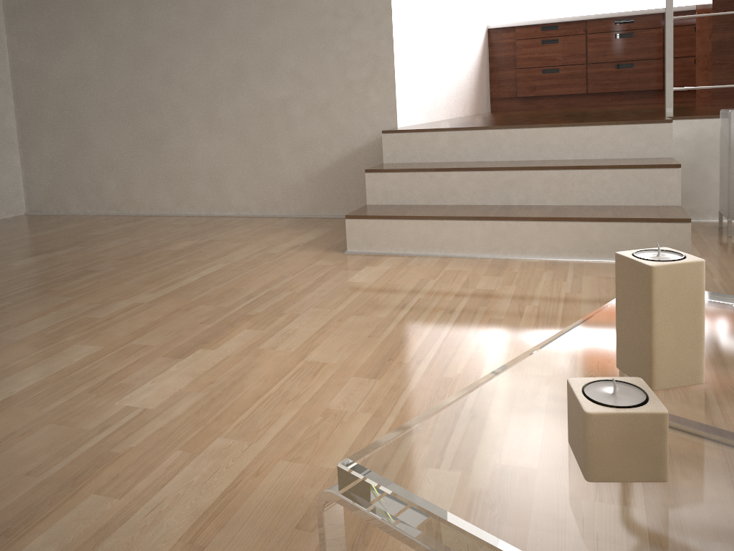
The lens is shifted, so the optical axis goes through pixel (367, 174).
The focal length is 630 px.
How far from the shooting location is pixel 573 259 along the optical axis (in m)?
2.16

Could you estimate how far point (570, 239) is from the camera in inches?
85.0

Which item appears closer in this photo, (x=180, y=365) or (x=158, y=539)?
(x=158, y=539)

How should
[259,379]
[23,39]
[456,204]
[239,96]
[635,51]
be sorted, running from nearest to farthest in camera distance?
1. [259,379]
2. [456,204]
3. [239,96]
4. [23,39]
5. [635,51]

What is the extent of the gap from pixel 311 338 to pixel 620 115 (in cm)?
229

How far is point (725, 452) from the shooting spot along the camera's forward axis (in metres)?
0.55

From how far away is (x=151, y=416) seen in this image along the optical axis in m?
1.20

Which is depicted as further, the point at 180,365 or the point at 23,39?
the point at 23,39

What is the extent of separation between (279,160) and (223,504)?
8.22 ft

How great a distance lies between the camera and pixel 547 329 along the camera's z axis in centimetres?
154

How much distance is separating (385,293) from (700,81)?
3.24 meters

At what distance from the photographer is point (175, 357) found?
58.4 inches

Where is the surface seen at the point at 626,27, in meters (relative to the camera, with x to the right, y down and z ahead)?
(2.23, -1.27, 5.40)

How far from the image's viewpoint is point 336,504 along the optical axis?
60 centimetres

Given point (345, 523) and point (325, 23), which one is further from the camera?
point (325, 23)

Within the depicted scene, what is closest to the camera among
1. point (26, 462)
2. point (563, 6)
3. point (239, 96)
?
point (26, 462)

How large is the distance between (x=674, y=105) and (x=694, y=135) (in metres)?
2.26

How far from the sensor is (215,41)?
3.39 metres

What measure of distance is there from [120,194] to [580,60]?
13.1ft

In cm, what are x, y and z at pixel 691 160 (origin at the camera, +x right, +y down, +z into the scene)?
(139, -6, 268)

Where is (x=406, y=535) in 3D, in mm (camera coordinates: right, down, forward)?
(32, 291, 507)

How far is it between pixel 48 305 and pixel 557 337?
1694 mm

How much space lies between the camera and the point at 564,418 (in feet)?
2.03
